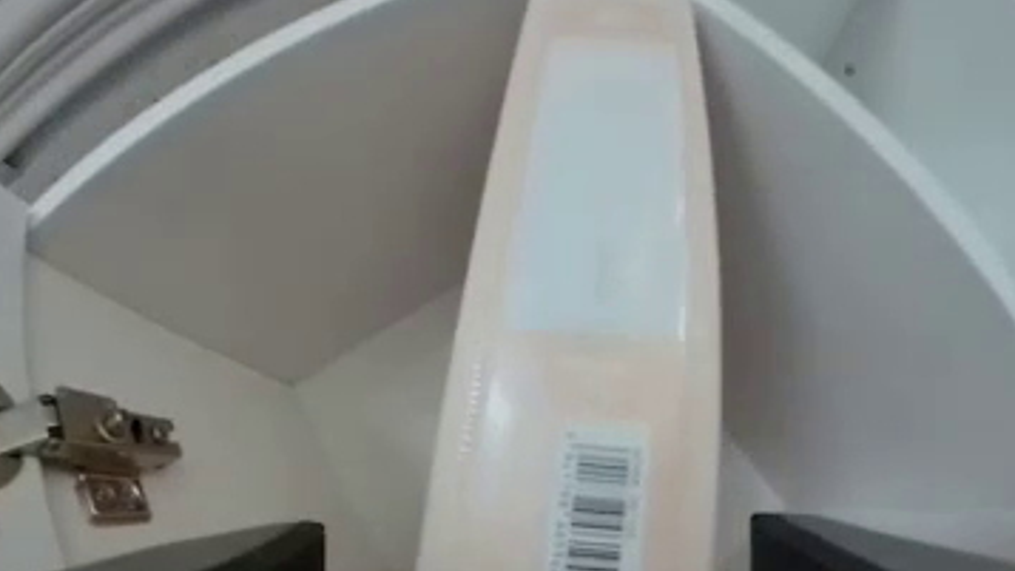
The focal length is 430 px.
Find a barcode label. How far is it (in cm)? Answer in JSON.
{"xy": [595, 529], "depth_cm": 7.7}
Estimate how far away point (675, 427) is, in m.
0.083
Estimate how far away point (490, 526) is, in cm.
7.8
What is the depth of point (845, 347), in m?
0.177
